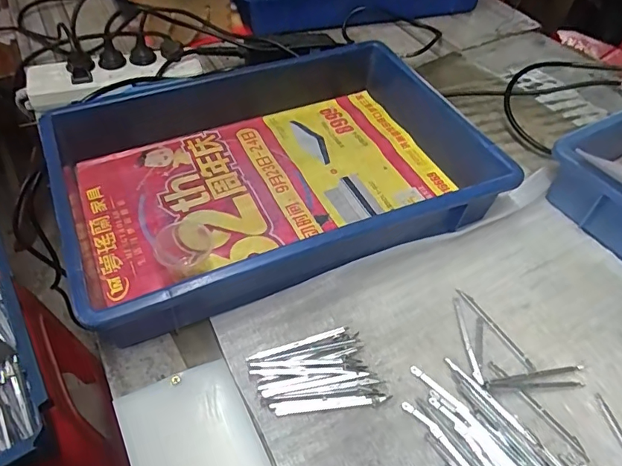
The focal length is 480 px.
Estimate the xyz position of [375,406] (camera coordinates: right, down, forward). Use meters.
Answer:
(0.051, 0.141, 0.391)

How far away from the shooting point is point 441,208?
1.496ft

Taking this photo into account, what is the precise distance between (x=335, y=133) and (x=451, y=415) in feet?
1.167

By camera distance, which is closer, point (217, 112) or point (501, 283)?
point (501, 283)

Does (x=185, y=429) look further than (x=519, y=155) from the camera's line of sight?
No

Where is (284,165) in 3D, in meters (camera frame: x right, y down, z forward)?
(-0.031, -0.079, 0.562)

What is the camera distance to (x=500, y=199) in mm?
537

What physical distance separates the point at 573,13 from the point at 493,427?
5.701 ft

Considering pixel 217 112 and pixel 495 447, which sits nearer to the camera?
pixel 495 447

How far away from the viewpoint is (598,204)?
1.615 feet

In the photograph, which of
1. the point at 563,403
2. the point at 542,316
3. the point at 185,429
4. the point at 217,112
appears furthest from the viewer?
the point at 217,112

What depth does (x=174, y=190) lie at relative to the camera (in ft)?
1.715

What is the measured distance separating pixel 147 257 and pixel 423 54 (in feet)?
1.666

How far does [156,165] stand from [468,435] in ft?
1.372

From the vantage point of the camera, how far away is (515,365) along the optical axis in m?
0.424

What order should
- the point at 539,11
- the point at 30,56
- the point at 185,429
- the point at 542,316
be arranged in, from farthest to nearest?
the point at 539,11 > the point at 30,56 > the point at 542,316 > the point at 185,429

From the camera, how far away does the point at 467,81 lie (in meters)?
0.706

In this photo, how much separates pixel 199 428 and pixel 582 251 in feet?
1.367

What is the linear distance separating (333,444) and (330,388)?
0.044m

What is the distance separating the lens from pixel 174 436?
1.162ft

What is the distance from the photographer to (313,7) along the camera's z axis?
74.0 cm

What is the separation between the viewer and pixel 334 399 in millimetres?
391

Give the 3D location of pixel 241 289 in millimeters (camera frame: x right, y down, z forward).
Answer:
(-61, 49, 413)
